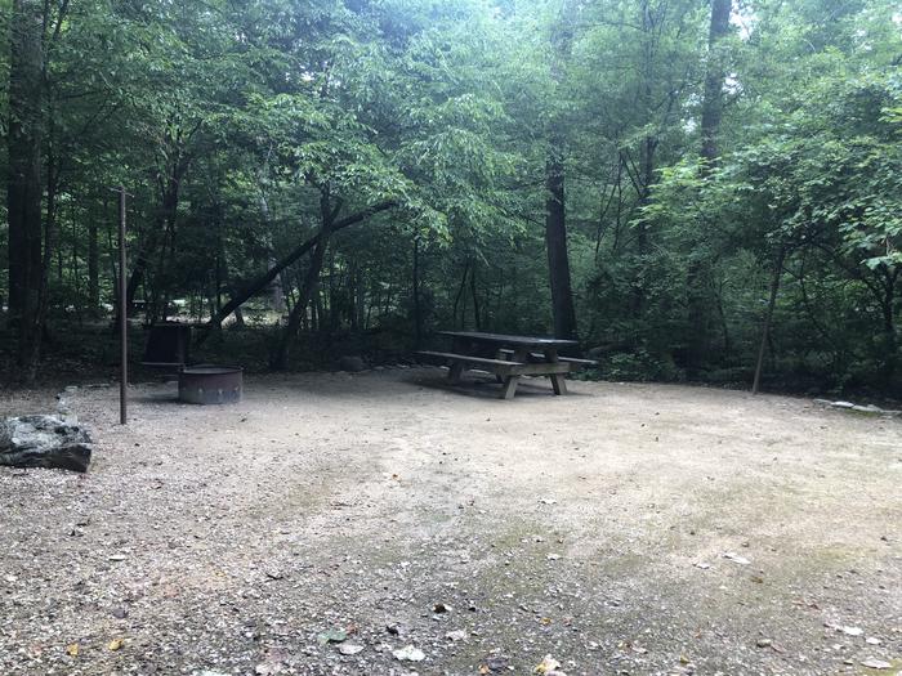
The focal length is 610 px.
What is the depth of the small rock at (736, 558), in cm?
276.8
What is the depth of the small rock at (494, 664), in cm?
196.1
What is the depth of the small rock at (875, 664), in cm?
197.6
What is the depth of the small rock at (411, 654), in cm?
199.2
